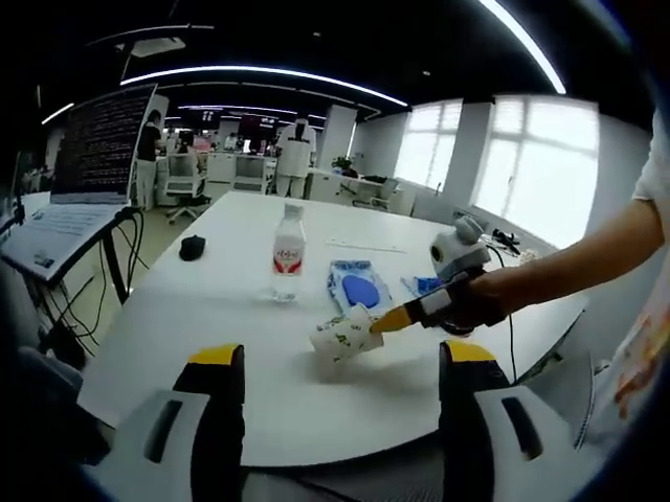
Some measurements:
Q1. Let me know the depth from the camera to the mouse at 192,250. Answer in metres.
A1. It's roughly 0.424 metres from the lens.

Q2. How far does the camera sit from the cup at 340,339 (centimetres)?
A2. I'd say 26.5 centimetres.

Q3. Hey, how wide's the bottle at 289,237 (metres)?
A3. Best guess: 0.047 metres.

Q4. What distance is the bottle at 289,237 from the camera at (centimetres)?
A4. Around 33.6 centimetres.

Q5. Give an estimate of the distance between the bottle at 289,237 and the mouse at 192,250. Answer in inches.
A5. About 11.0 inches apart.

